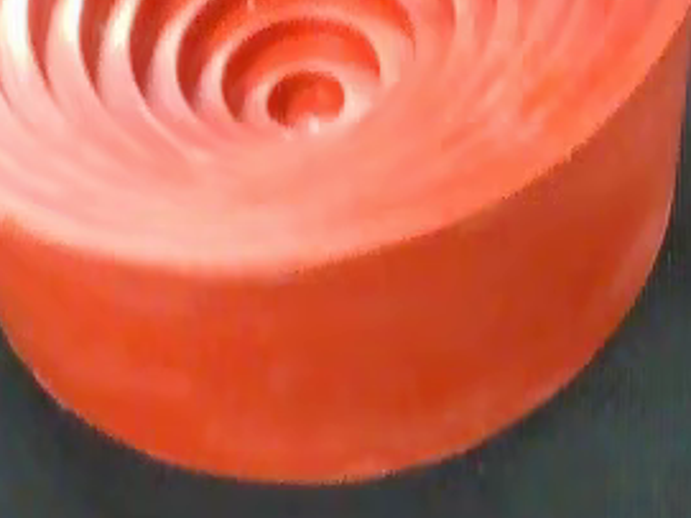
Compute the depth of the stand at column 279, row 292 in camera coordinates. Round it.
Roughly 6 in.
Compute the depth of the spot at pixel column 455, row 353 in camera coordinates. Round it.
Roughly 6 in.
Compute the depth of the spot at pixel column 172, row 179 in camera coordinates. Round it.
Roughly 6 in.
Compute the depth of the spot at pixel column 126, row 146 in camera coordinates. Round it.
Roughly 7 in.
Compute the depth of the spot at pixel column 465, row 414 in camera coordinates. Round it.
Roughly 7 in.
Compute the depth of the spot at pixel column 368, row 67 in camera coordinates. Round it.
Roughly 7 in.
